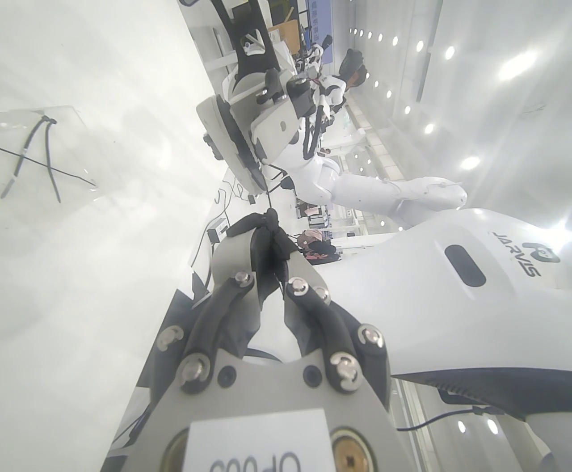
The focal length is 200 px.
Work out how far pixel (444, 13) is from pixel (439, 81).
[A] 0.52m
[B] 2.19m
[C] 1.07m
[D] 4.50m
[C] 1.07m
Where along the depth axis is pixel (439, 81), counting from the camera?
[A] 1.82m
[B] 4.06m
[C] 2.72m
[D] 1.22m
[B] 4.06m
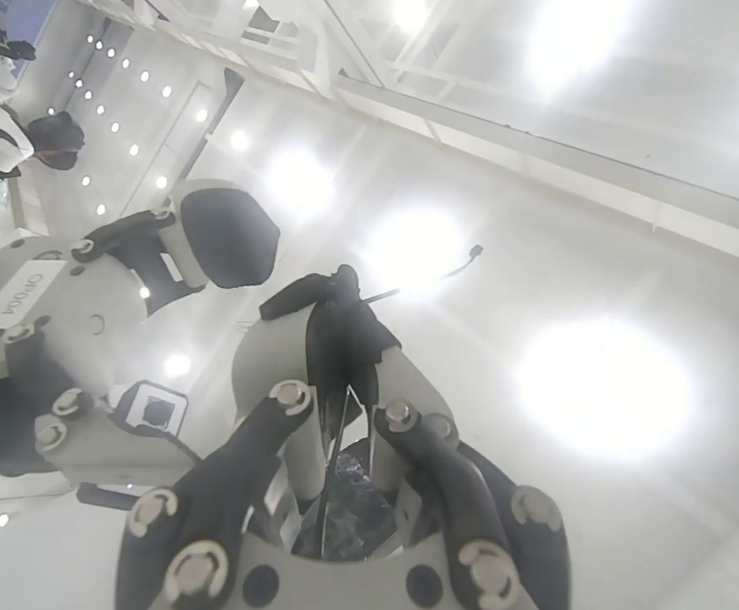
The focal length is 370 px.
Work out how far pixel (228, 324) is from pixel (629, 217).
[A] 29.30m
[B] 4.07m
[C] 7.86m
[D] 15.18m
[B] 4.07m
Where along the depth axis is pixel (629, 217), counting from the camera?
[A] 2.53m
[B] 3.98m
[A] 2.53m
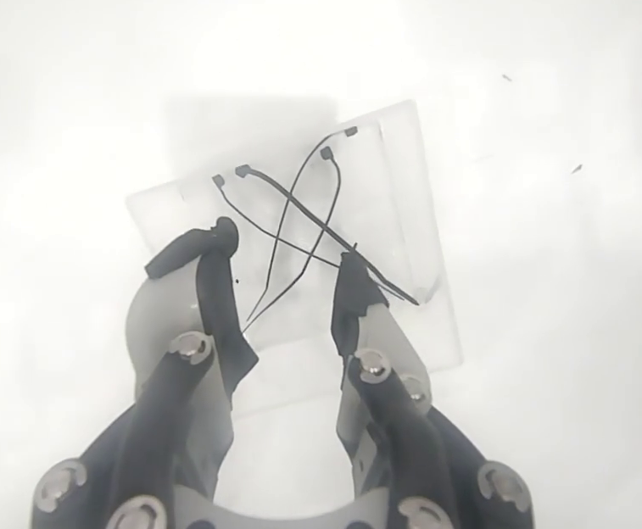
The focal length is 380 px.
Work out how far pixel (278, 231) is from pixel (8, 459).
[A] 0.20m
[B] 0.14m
[A] 0.20m
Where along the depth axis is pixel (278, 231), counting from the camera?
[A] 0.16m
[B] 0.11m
[A] 0.16m
